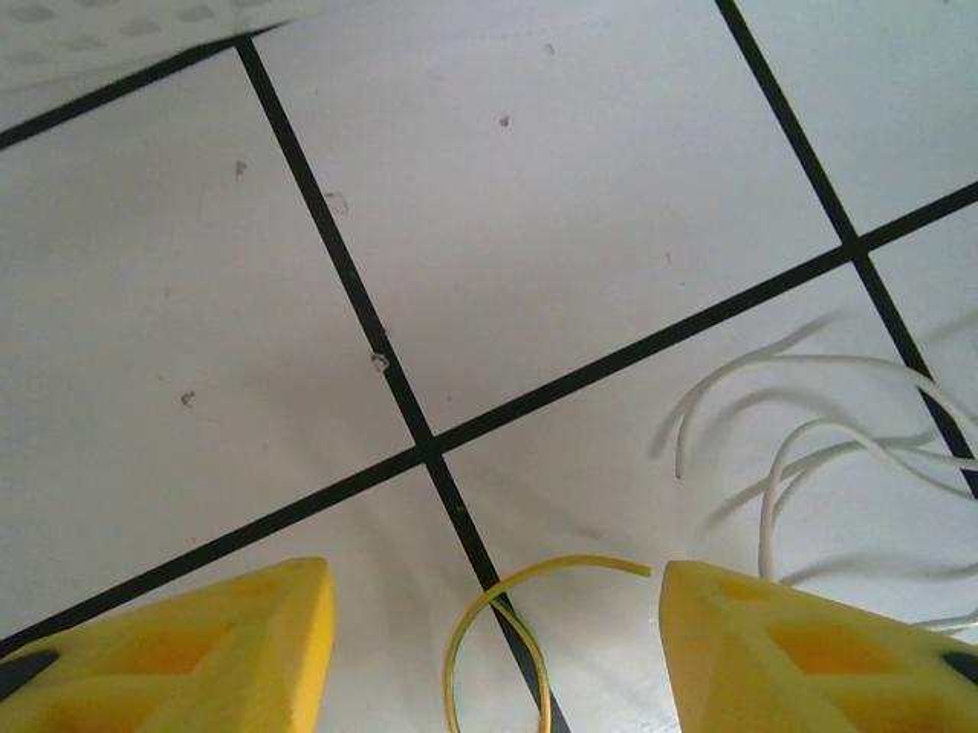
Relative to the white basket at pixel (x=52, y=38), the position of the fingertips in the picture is lower.
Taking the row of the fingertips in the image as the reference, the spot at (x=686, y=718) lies below it.
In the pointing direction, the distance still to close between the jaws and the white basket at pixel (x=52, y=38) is 5.4 centimetres.
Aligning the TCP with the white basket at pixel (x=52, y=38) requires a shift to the left.
